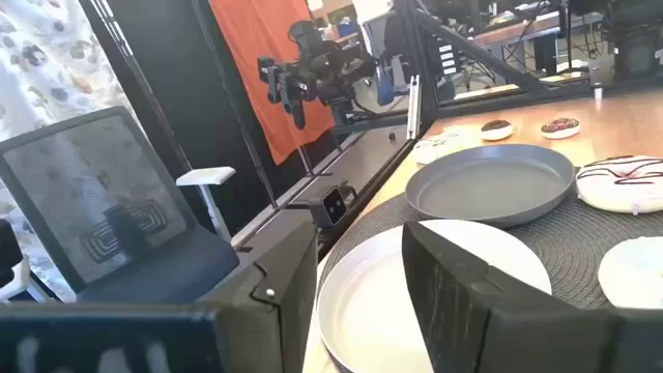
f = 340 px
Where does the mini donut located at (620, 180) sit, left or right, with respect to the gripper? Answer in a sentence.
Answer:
The side of the gripper that the mini donut located at (620, 180) is on is the right.
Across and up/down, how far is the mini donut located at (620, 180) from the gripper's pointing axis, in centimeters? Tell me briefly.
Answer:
It's 26.4 cm right and 5.0 cm down.
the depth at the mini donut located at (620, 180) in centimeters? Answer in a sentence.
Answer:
The photo places the mini donut located at (620, 180) at a depth of 31.7 cm.
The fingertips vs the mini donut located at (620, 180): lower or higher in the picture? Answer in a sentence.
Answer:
The fingertips are lower in the picture.
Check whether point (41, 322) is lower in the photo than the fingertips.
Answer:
Yes.
